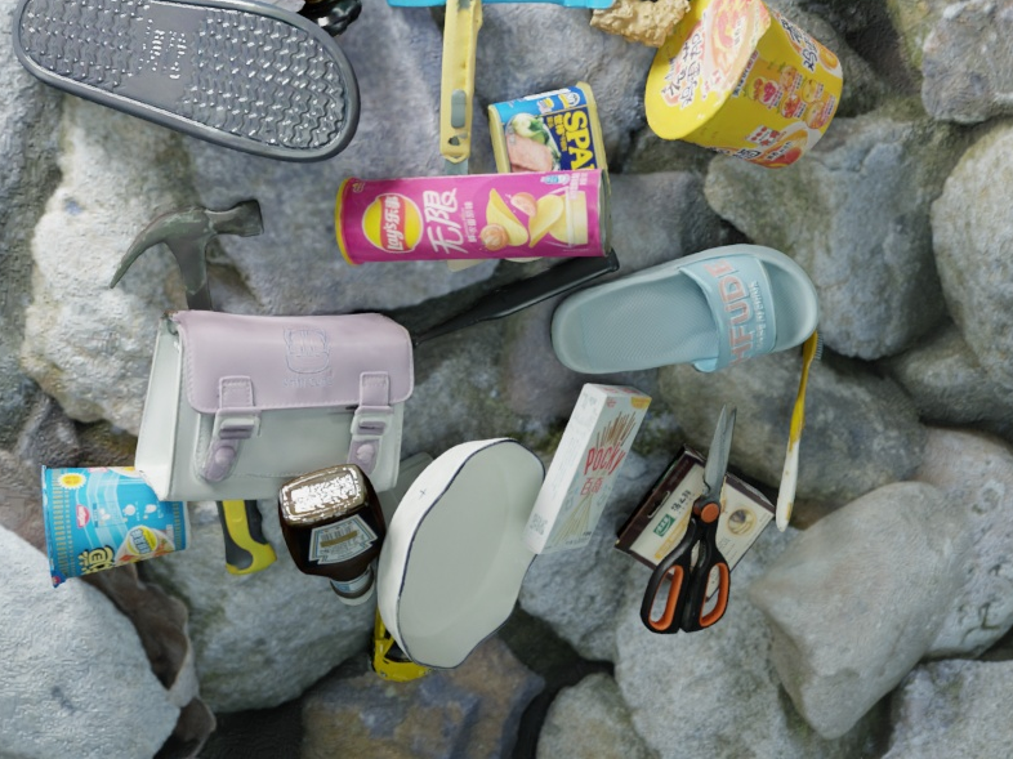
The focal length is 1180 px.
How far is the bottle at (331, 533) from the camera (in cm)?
97.2
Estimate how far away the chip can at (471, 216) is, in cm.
93.4
